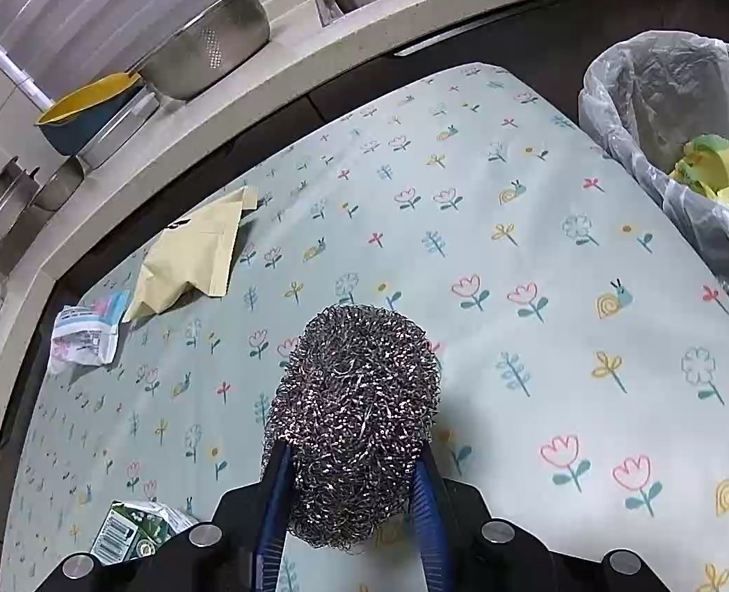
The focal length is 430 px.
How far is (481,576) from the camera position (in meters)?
0.065

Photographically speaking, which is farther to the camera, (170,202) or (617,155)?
(170,202)

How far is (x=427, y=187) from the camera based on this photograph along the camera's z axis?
280 mm

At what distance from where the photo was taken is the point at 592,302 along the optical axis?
0.174m

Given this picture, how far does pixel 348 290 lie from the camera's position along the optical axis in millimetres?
255

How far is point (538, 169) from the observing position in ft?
0.795

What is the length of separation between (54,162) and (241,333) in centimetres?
110.6

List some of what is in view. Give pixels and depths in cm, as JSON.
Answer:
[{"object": "metal colander", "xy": [208, 46], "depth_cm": 55.3}, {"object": "steel wool scrubber", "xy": [357, 422], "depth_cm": 11.0}, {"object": "flowered tablecloth", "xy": [590, 366], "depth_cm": 15.8}]

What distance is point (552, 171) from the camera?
0.773 feet

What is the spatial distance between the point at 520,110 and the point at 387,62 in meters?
0.222

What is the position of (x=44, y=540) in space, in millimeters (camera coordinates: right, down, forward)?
(-300, 217, 270)

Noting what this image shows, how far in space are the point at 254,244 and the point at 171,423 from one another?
0.513 ft

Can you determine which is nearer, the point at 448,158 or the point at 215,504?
the point at 215,504

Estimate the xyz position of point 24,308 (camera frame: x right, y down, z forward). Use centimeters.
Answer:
(-51.4, 0.1, 50.7)

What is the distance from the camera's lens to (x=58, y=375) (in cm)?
45.0

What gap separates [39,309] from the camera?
53.5 cm

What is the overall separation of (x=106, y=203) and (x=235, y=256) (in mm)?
317

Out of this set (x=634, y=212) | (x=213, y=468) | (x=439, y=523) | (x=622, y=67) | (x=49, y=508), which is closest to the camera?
(x=439, y=523)
